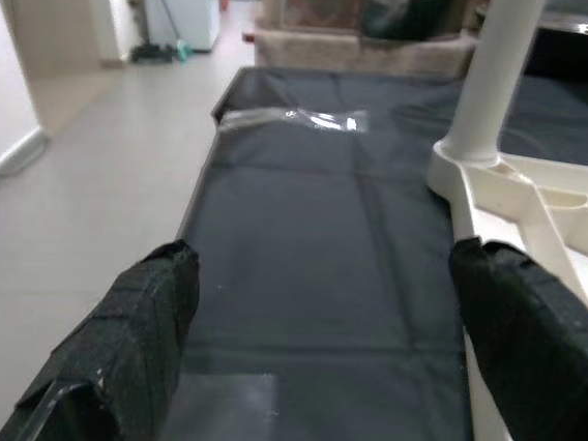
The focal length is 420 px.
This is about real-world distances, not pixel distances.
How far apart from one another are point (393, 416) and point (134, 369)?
159 millimetres

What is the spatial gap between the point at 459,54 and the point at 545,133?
542 mm

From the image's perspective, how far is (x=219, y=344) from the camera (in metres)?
0.220

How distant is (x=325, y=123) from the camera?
1.525ft

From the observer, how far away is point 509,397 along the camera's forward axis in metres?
0.078

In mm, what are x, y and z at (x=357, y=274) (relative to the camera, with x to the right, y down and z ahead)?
(41, 35, 270)

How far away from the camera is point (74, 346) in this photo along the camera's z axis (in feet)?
0.212

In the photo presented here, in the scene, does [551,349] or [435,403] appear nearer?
[551,349]

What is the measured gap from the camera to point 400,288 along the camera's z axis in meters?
0.262

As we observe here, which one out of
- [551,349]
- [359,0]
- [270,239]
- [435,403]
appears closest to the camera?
[551,349]

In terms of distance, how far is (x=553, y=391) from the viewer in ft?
0.219

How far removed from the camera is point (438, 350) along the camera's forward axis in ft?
0.736

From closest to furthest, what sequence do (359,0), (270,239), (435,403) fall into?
(435,403)
(270,239)
(359,0)

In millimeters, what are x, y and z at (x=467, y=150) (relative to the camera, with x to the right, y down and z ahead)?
(141, -57, 337)

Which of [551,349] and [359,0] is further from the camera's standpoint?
[359,0]

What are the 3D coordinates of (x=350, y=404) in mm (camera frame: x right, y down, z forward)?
(27, 86, 196)

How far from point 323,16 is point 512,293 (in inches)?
38.17

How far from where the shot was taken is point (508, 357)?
0.078 m

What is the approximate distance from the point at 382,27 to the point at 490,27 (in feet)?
2.210

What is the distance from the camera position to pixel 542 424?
69 millimetres

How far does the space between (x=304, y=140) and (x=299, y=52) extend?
1.909ft

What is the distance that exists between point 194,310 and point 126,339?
1.36 inches

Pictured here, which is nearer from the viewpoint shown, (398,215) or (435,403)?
(435,403)
